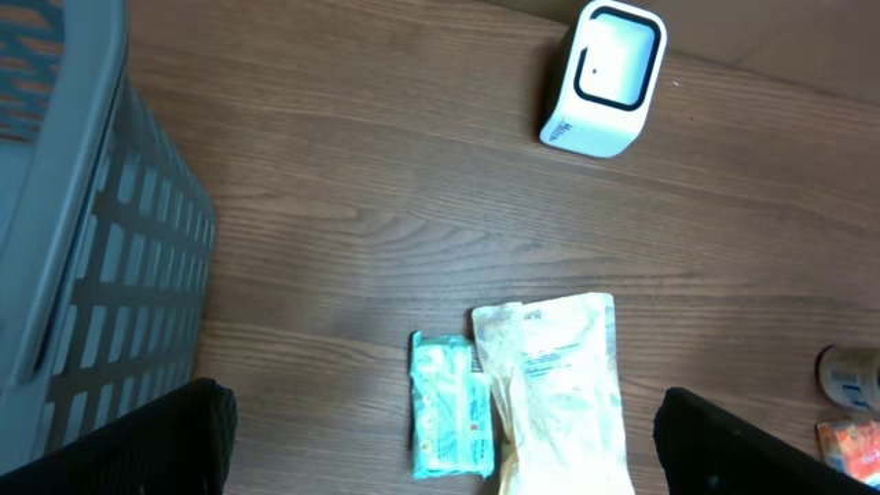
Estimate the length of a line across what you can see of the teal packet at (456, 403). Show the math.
Actual size ≈ 7.0 cm
Edge pixels: (411, 405), (489, 402)
Size in pixels = sqrt((489 - 411)^2 + (405 - 402)^2) = 78 px
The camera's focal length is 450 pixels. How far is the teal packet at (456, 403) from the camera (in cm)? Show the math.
Depth = focal length * actual size / size in pixels = 450 * 7.0 / 78 = 40.4 cm
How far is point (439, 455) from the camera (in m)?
0.379
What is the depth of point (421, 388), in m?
0.397
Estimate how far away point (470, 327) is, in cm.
43.2
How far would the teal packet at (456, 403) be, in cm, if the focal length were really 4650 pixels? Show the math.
Depth = focal length * actual size / size in pixels = 4650 * 7.0 / 78 = 417.3 cm
